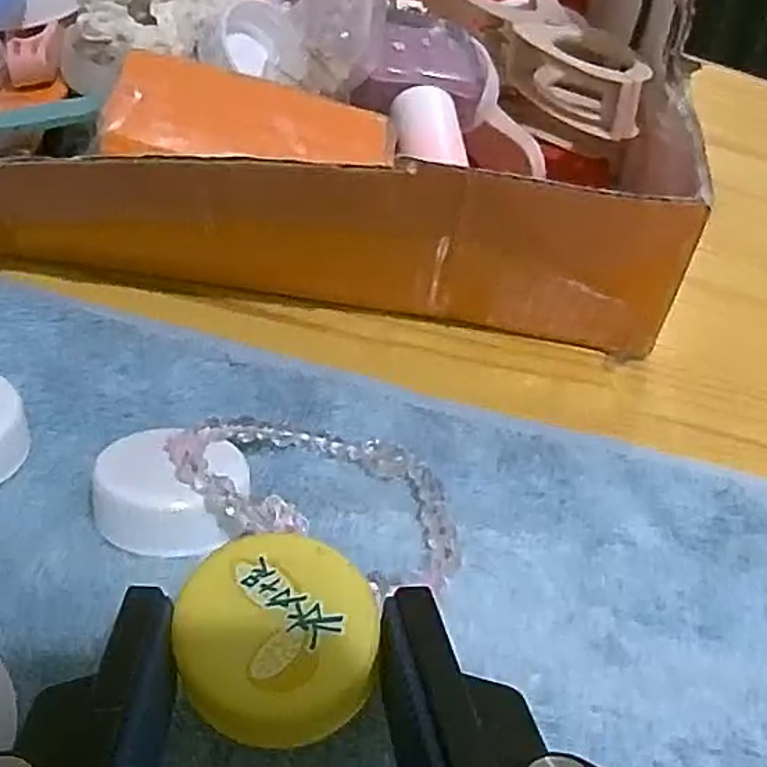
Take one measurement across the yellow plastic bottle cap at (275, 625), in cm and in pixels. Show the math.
Real span ≈ 3.0 cm
Opposite edges: (275, 534), (275, 748)
Span in pixels = 748 - 534 = 214 px
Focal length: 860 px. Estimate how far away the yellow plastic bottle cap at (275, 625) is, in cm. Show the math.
Depth = focal length * real span / span in pixels = 860 * 3.0 / 214 = 12.1 cm
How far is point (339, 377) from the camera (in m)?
0.203
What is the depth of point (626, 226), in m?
0.179
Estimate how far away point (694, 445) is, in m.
0.200
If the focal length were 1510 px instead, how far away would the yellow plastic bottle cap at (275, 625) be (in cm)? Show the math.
Depth = focal length * real span / span in pixels = 1510 * 3.0 / 214 = 21.2 cm
